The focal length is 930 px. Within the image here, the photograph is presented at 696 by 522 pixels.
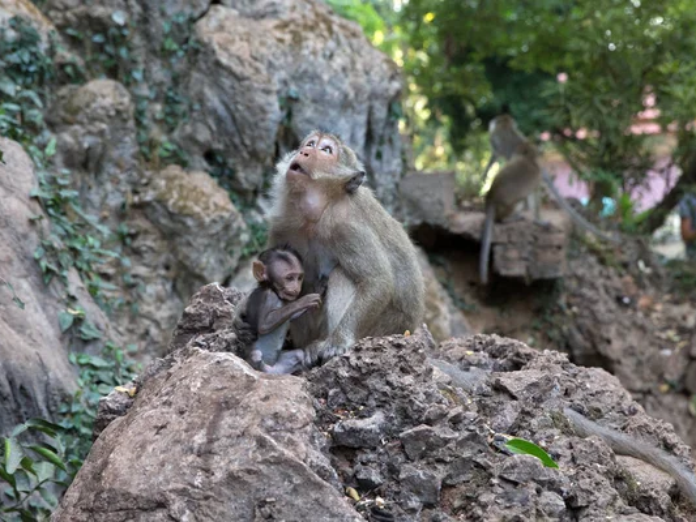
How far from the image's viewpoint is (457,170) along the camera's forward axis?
1741 centimetres

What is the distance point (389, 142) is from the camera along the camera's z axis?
452 inches

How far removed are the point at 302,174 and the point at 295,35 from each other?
19.3 feet

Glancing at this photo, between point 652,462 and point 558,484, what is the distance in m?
0.92

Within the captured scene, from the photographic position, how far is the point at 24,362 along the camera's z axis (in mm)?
5585

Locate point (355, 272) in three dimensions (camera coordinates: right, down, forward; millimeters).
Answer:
(39, 55, 4638)

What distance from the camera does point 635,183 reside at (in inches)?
599

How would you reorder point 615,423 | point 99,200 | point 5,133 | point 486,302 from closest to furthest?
point 615,423
point 5,133
point 99,200
point 486,302

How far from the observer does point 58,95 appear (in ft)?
28.6

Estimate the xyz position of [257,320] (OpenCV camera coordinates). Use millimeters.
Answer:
(-425, 280, 4369)

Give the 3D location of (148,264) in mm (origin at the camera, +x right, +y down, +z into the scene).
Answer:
(-1937, 32, 8972)

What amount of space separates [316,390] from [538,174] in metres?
9.84

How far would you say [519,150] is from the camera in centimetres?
1335

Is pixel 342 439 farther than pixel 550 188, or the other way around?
pixel 550 188

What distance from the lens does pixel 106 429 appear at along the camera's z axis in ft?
11.8

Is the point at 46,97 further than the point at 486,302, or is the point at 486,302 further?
the point at 486,302

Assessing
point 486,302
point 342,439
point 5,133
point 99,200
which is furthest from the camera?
point 486,302

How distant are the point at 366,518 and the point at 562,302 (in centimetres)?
1055

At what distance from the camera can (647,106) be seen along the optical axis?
15034mm

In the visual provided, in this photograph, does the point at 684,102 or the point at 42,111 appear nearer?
the point at 42,111

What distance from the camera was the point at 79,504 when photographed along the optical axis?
323 centimetres

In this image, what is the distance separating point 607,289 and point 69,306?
29.9 ft

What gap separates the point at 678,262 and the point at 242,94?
27.6 feet
